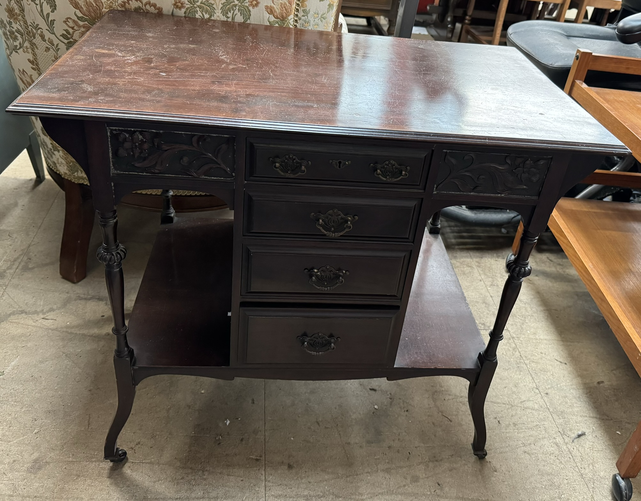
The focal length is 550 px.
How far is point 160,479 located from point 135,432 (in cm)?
14

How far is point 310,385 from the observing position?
1422 mm

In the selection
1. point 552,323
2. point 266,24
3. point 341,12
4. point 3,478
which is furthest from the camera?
point 341,12

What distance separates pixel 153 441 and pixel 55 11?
39.7 inches

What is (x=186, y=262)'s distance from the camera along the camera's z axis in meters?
1.37

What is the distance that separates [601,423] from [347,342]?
77cm

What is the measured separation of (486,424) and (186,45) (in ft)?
3.70

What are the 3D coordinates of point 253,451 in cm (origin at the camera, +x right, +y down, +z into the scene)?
(-15, 46, 125)

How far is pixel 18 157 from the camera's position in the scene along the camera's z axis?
224cm

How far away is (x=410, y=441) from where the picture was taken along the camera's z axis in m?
1.31

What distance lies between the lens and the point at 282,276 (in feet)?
3.31

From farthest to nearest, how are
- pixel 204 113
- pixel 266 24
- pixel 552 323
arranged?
1. pixel 552 323
2. pixel 266 24
3. pixel 204 113

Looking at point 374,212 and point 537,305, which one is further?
point 537,305

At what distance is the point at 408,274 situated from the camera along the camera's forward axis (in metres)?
1.03

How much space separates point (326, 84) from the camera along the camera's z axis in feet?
3.24

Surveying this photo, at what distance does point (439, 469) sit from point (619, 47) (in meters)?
1.93

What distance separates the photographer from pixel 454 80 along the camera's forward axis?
1.07 m

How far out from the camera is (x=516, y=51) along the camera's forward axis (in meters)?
1.29

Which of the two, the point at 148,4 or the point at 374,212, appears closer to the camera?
the point at 374,212

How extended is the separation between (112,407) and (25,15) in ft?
3.13

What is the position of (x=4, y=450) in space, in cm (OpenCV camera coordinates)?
(-68, 43, 118)

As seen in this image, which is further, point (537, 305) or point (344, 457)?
point (537, 305)

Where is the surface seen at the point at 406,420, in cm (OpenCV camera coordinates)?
(21, 42, 136)
